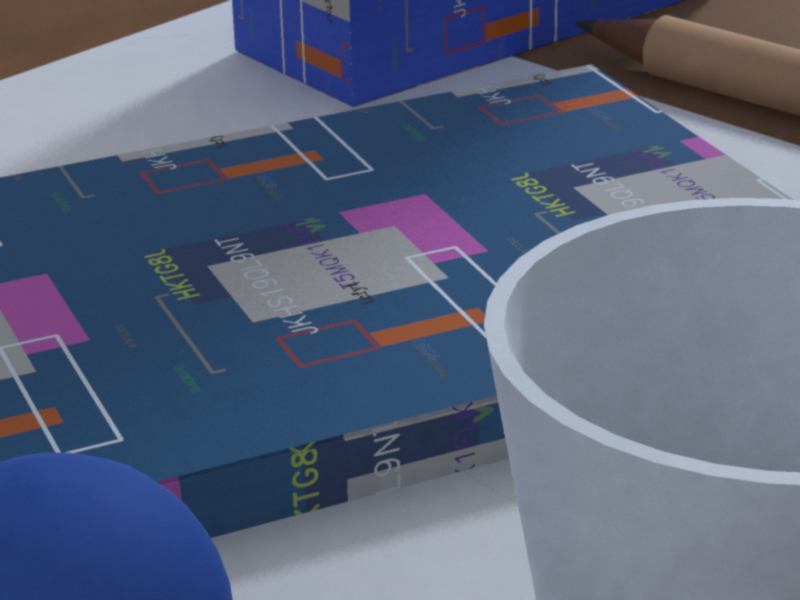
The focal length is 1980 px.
The estimated depth of pixel x=672, y=159 from the camera is 504 mm.
The range from the camera to pixel x=279, y=470 is 387 mm.
Depth comparison of pixel x=284, y=490 and pixel x=82, y=85: the farther is pixel x=82, y=85.
Judging by eye, pixel x=13, y=452 is 388 mm from the camera.
Seen from the camera, pixel x=463, y=471 lies at a depth of 407 mm.
The vector from pixel x=502, y=238 to pixel x=284, y=490 has a length of 104 mm.
